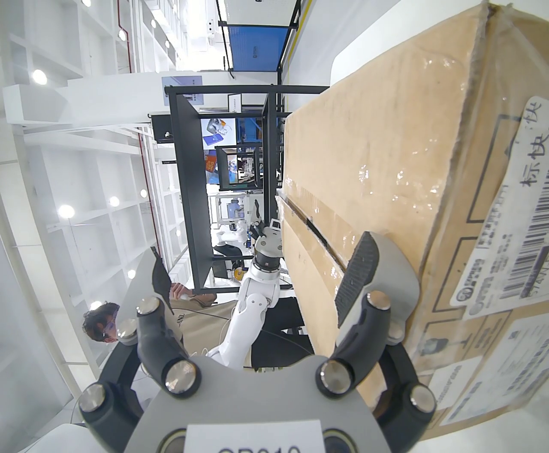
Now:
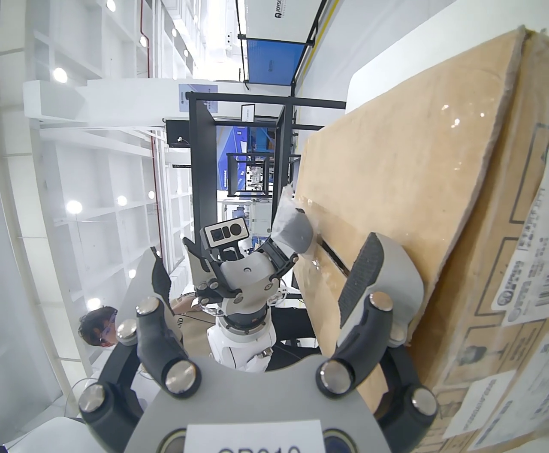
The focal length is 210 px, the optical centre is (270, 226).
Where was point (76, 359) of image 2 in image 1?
[84, 362]
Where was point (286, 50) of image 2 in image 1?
[269, 34]
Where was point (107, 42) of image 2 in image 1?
[85, 39]
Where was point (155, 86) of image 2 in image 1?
[138, 81]
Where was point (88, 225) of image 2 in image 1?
[82, 229]
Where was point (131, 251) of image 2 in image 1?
[128, 251]
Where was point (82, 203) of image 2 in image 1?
[74, 207]
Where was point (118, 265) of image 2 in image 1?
[116, 266]
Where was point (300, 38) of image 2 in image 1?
[283, 22]
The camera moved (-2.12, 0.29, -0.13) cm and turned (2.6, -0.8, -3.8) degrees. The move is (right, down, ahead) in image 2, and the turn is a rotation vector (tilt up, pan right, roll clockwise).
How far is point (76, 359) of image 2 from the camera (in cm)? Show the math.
In image 1: (84, 362)
Lens distortion: too large to triangulate
Depth ≈ 285.9 cm
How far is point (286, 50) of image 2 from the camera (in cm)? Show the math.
In image 1: (269, 34)
Lens distortion: too large to triangulate
Depth ≈ 296.1 cm
